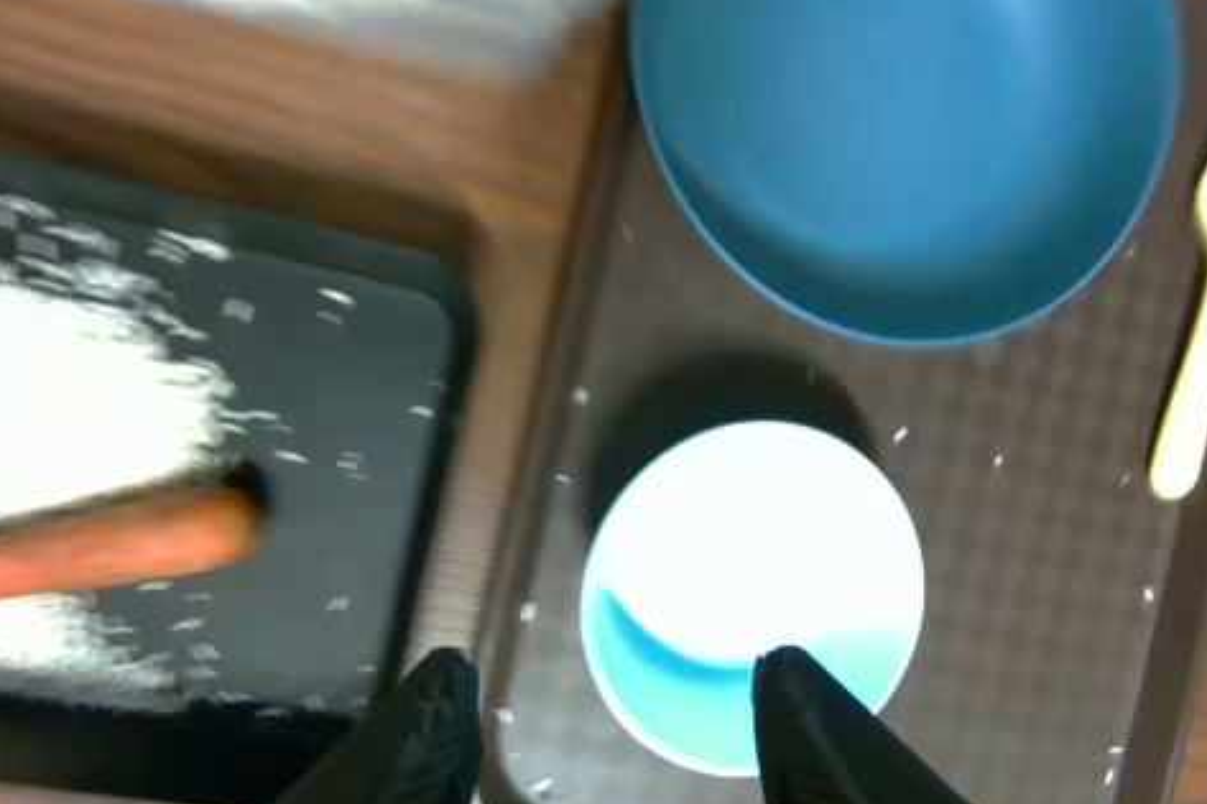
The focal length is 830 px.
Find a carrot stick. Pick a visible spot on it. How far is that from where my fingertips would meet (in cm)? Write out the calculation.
Where the fingertips would meet: pixel (601, 690), depth ≈ 9.5 cm
Carrot stick: pixel (179, 534), depth ≈ 26.8 cm
Ahead = object depth - fingertip depth = 26.8 - 9.5 = 17.3 cm
Right of the fingertips ≈ -13.9 cm
Down from the fingertips ≈ 1.1 cm
Distance = sqrt(ahead^2 + right^2 + down^2) = sqrt(17.3^2 + (-13.9)^2 + 1.1^2) = 22.2 cm
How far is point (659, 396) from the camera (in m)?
0.318
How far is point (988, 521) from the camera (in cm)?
34.2
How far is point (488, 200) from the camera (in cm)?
30.7
